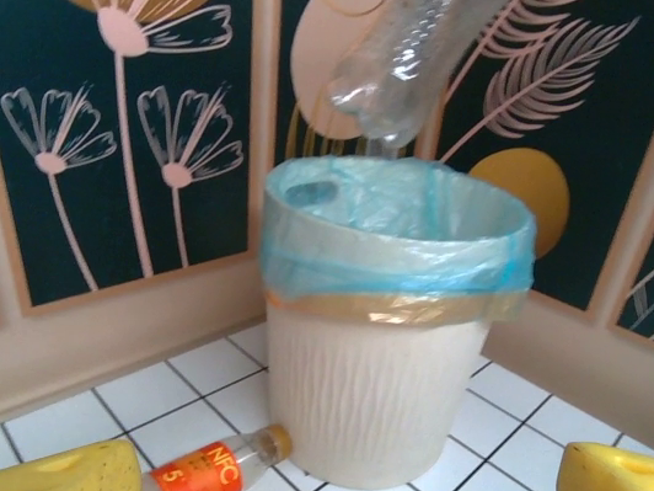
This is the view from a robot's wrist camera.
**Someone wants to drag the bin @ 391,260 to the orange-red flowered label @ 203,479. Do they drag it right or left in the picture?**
left

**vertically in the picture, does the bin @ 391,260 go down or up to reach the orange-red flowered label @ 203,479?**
down

